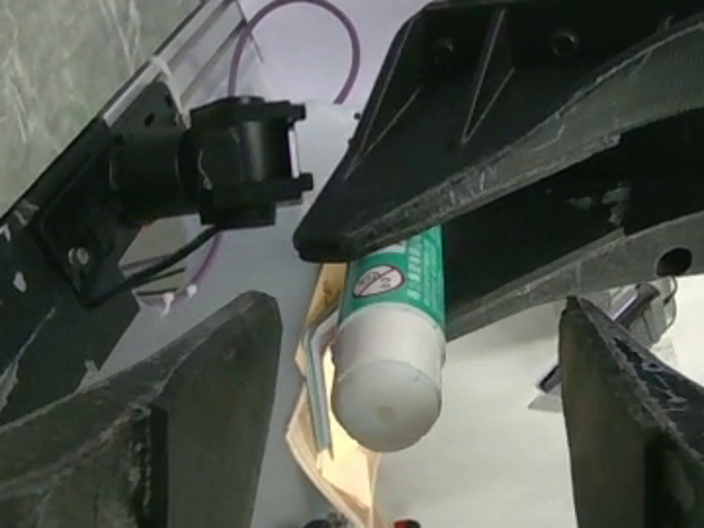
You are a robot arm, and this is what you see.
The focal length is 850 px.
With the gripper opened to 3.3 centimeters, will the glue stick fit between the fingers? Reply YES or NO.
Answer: YES
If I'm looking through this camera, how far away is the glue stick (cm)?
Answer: 13.4
